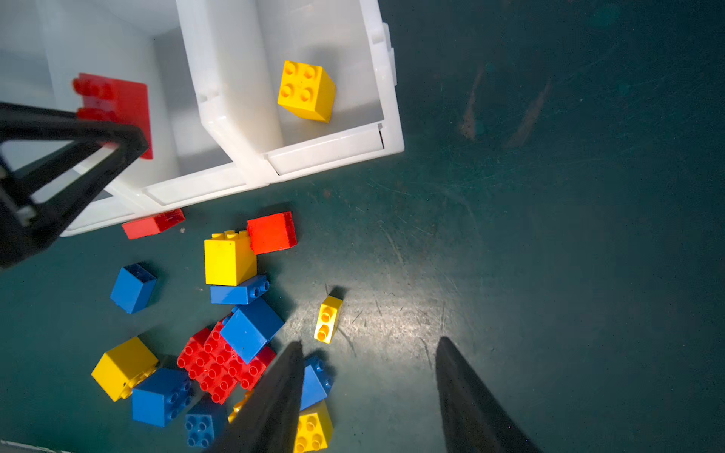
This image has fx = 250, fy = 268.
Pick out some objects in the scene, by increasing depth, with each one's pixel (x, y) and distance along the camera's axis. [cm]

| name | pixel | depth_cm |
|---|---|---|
| white plastic bin | [211, 70] | 16.8 |
| yellow toy block | [306, 91] | 19.3 |
| yellow toy block | [230, 260] | 22.8 |
| blue toy block | [250, 326] | 22.9 |
| yellow toy block | [326, 326] | 22.9 |
| blue toy block | [250, 290] | 23.2 |
| yellow toy block | [315, 431] | 23.7 |
| blue toy block | [317, 385] | 23.7 |
| blue toy block | [160, 398] | 25.1 |
| blue toy block | [206, 420] | 25.8 |
| yellow toy block | [121, 368] | 26.2 |
| blue toy block | [134, 285] | 26.9 |

